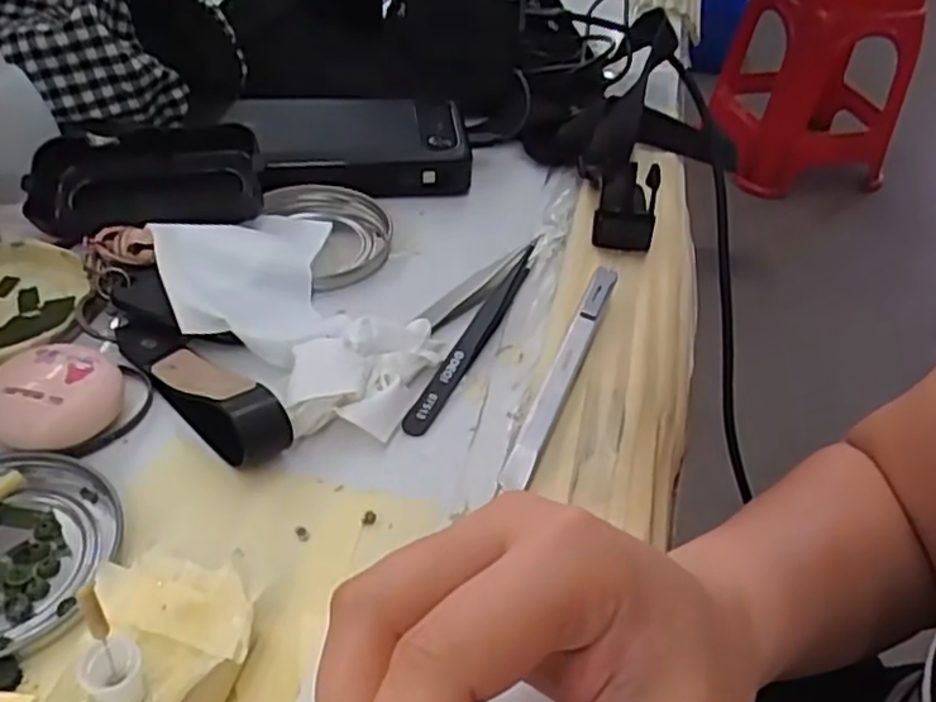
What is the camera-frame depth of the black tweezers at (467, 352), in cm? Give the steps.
Edge pixels: (533, 249), (406, 434)
Physical span across the view ≈ 10.0 cm
Apparent span = √((533 − 406)² + (434 − 249)²) = 224 px
Focal length ≈ 790 px
Depth = focal length × physical span ÷ apparent span = 790 × 10.0 ÷ 224 = 35.3 cm
